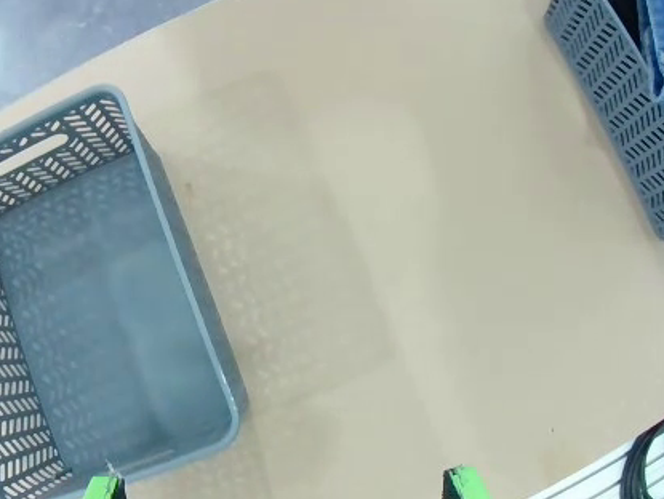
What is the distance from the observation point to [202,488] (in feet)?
1.645

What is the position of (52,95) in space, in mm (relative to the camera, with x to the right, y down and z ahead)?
(-300, -175, 567)

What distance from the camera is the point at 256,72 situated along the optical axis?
1.865 ft

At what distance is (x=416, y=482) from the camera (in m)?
0.503

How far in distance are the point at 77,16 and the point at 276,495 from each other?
156.2 cm

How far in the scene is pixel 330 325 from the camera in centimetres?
52.7

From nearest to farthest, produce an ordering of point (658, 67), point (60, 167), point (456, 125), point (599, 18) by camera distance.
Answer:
point (658, 67) < point (599, 18) < point (60, 167) < point (456, 125)

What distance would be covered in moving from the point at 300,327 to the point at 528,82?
344 millimetres

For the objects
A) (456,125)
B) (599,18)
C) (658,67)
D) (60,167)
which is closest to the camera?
(658,67)

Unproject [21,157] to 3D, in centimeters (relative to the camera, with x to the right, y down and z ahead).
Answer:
(-30.1, -9.6, 50.6)

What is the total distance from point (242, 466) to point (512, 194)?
14.41 inches

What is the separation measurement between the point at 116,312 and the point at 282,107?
258 millimetres

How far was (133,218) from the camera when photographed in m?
0.540

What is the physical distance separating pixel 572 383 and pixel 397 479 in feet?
0.630

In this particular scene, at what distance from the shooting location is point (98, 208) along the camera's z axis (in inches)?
21.30

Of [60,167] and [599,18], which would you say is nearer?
[599,18]

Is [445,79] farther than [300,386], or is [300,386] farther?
[445,79]

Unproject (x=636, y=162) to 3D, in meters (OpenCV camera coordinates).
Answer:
(0.309, -0.093, 0.529)

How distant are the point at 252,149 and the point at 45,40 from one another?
134.9cm

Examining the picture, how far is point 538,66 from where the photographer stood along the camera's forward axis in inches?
22.50

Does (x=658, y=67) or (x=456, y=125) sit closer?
(x=658, y=67)

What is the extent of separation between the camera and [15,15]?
154.1 centimetres

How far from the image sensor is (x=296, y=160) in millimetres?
553
